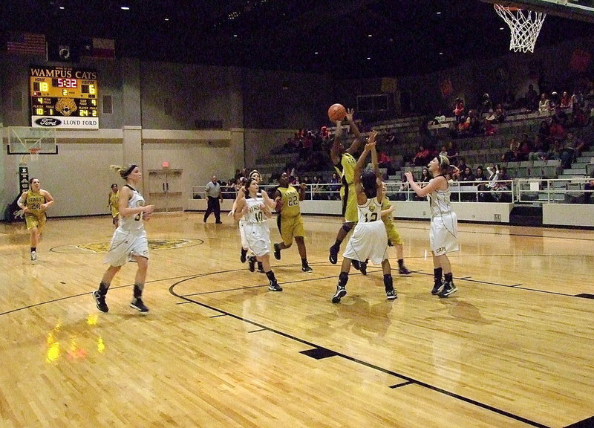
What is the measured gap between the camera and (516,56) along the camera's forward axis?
25156 millimetres

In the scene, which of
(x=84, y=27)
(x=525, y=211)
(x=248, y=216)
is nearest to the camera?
(x=248, y=216)

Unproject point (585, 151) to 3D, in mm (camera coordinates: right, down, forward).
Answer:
(8001, -1720, 16938)

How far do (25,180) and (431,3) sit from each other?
55.7 feet

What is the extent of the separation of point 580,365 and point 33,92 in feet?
81.3

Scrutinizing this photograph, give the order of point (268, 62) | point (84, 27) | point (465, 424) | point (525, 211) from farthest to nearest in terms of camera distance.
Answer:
point (268, 62) > point (84, 27) > point (525, 211) > point (465, 424)

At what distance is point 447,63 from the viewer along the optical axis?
27.5 m

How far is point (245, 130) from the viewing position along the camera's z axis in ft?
99.3

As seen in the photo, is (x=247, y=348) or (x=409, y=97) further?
(x=409, y=97)

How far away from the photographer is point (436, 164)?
6.82 meters

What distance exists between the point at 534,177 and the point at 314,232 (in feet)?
21.2

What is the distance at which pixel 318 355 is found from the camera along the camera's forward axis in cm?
489

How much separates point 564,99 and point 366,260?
598 inches

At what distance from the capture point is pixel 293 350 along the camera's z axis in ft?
16.6

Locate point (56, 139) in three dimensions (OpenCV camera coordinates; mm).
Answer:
(-10159, -3156, 25828)

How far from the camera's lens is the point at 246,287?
318 inches

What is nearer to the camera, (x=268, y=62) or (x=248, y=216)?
(x=248, y=216)

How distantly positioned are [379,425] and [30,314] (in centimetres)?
479

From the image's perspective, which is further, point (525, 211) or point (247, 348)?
point (525, 211)

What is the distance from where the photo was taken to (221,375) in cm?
445

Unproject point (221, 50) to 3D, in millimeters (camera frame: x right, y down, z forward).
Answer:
(-3591, -7800, 29094)

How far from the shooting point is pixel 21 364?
15.9ft

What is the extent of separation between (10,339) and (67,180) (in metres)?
22.1
